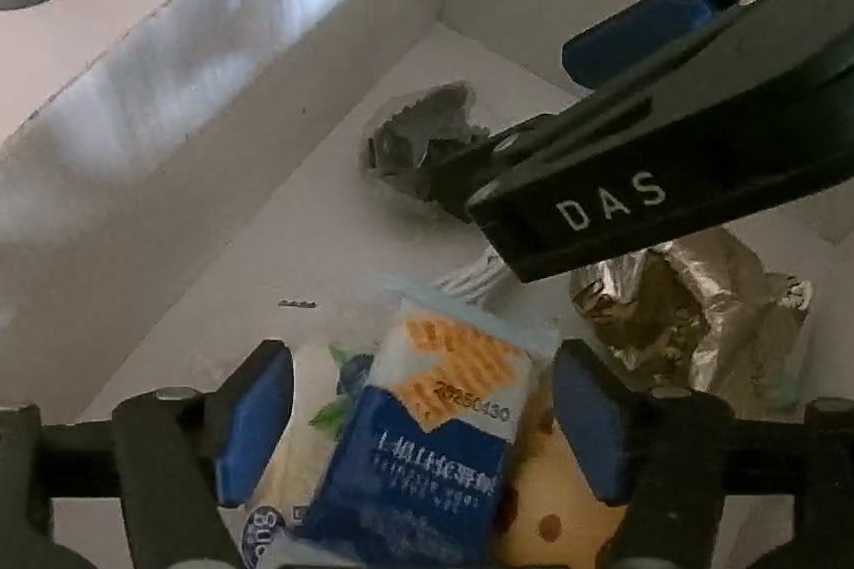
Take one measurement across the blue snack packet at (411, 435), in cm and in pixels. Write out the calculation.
Real span ≈ 4.0 cm
Endpoints: (352, 408), (506, 480)
Span in pixels = sqrt((506 - 352)^2 + (480 - 408)^2) = 170 px
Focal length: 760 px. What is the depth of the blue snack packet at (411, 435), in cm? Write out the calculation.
Distance from the camera = focal length * real span / span in pixels = 760 * 4.0 / 170 = 17.9 cm
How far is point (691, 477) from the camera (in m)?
0.077
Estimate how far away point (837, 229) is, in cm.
27.3
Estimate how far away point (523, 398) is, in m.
0.182
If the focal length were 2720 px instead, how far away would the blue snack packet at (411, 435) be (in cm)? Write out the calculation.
Distance from the camera = focal length * real span / span in pixels = 2720 * 4.0 / 170 = 64.0 cm
